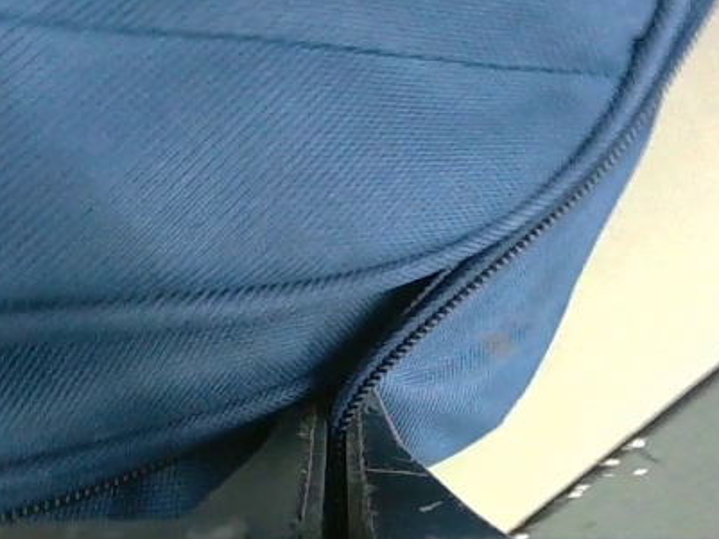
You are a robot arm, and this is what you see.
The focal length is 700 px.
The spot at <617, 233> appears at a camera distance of 20.8 cm.
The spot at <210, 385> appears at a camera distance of 12.9 cm.
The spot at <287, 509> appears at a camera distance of 8.1 cm.
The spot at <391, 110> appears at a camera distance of 13.5 cm.
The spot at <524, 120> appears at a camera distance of 15.1 cm.
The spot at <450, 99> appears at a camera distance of 14.2 cm.
